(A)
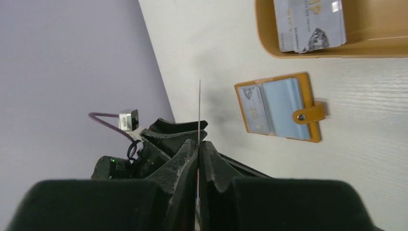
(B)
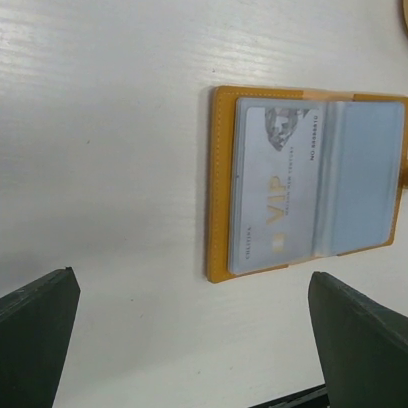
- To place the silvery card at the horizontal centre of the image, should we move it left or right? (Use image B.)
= left
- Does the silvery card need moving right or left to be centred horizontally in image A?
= left
